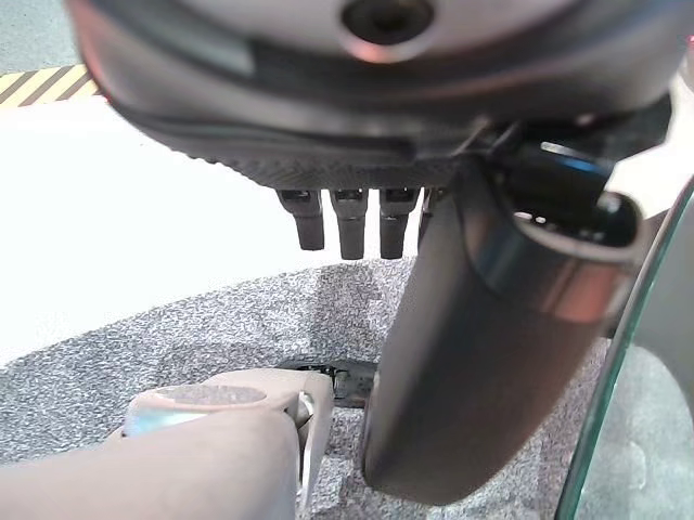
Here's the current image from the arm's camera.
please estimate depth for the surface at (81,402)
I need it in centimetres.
41.7cm.
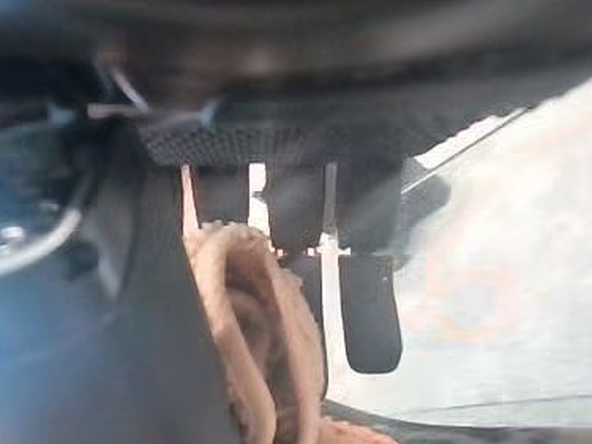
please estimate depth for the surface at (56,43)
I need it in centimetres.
4.8cm.
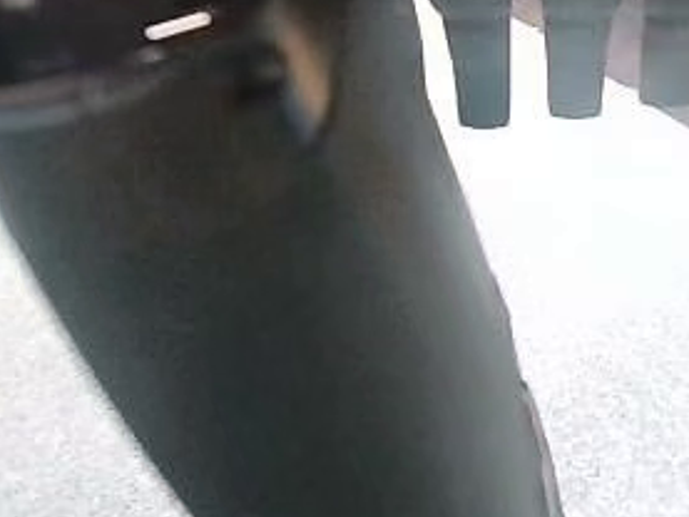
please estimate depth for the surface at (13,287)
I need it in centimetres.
90.6cm.
